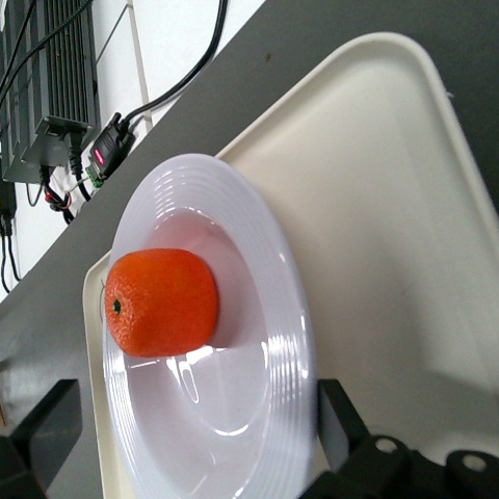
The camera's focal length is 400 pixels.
In reality, the orange is 66 mm wide.
